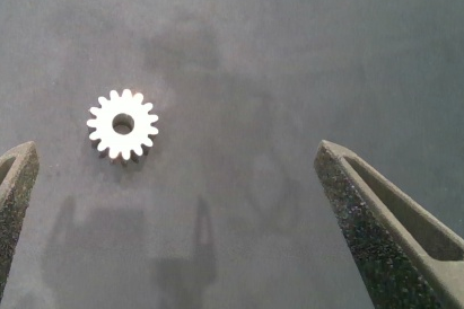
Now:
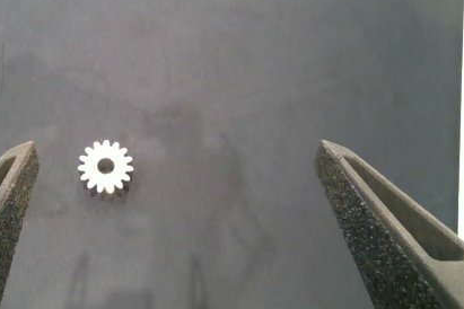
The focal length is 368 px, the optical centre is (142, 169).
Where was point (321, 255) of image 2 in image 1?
hidden
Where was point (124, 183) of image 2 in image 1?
[145, 149]
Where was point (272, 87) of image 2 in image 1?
[343, 40]
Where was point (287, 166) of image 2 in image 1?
[345, 145]
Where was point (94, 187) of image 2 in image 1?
[105, 150]
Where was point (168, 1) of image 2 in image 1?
out of view
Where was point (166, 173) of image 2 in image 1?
[196, 138]
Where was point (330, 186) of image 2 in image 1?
on the gripper
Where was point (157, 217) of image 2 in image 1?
[179, 192]
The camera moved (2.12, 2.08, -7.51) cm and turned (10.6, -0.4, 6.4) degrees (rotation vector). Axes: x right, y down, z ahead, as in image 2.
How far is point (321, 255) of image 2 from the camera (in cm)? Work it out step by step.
Same point in image 1: hidden, so can't triangulate
Depth ≈ 35.2 cm
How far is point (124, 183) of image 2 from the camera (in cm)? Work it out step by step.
Same point in image 1: (145, 149)
Lens distortion: small
Corrected for the turn = (145, 149) rotated by (-10.6, 0.4, -6.4) degrees = (149, 217)
Parallax in y = 217 - 183 = 34 px
Pixels from centre = 217 - 169 = 48 px
Depth = (focal length × move down - pixels from centre × move ahead) / parallax = (368 × 2.08 - 48 × (-7.51)) / 34 = (765.44 - (-360.48)) / 34 = 1125.92 / 34 = 33.1 cm
